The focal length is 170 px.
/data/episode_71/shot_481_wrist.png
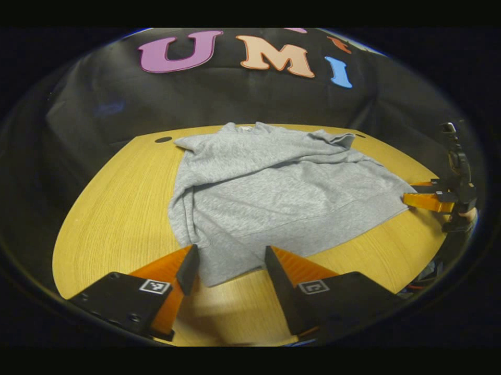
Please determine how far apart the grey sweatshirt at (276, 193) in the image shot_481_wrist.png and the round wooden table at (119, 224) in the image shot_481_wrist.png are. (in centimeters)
about 22.1 centimetres
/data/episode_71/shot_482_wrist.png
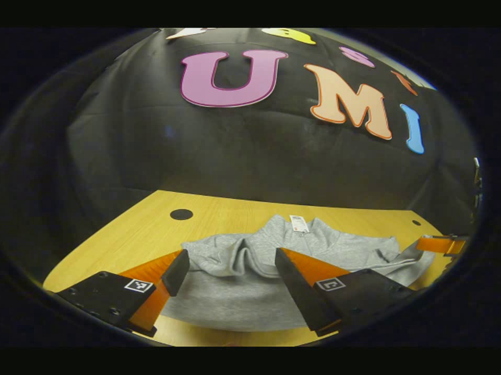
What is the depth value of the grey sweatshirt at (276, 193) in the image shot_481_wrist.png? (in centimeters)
about 22.9 centimetres
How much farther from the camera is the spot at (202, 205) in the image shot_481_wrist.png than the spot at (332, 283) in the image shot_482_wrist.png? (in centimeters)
12.9 centimetres
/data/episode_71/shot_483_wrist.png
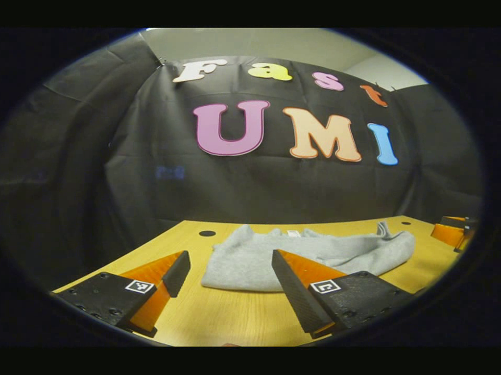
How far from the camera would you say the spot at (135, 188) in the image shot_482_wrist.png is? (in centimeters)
about 49.3 centimetres
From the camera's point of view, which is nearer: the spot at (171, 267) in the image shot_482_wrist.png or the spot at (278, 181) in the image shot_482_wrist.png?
the spot at (171, 267) in the image shot_482_wrist.png
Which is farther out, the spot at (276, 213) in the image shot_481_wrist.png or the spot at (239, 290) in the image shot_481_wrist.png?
the spot at (276, 213) in the image shot_481_wrist.png
